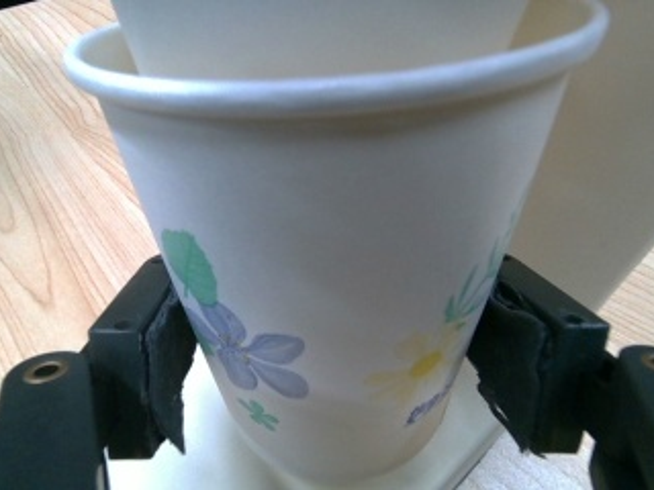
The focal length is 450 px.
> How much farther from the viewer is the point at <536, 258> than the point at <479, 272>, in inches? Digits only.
1.3
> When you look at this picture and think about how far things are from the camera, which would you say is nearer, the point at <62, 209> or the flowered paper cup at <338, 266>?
flowered paper cup at <338, 266>
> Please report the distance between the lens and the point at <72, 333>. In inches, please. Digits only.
5.7
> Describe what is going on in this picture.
A close-up view shows a white paper cup decorated with flowers and leaves between two black gripper fingers. Another pale cup-like object sits inside it, and a light wood-grain surface is visible behind.
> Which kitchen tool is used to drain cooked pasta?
A colander
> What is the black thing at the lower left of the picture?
It is one of the gripper's fingers.
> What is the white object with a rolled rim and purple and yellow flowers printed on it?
A paper cup
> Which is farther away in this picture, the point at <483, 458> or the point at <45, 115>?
point at <45, 115>
